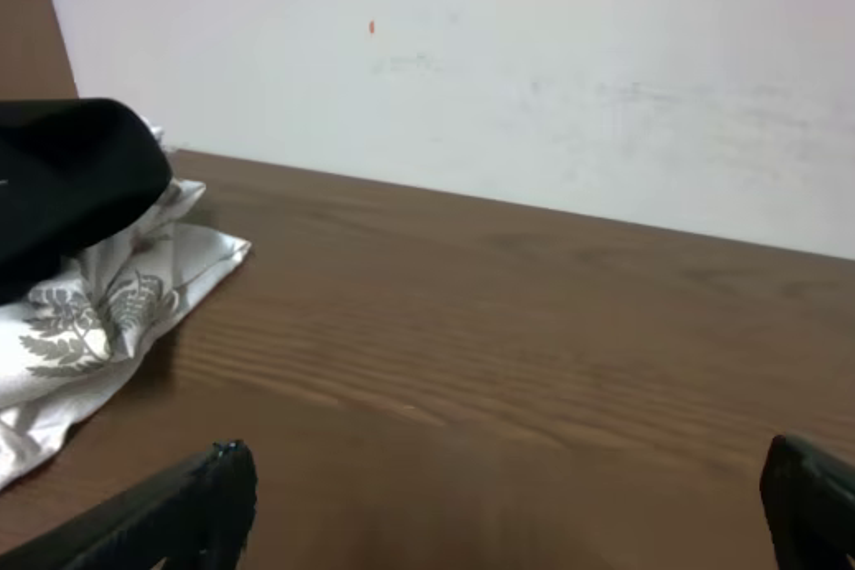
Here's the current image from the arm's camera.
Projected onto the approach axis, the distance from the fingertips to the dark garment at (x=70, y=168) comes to twenty-one centimetres.
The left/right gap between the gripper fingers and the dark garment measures twenty-three centimetres left.
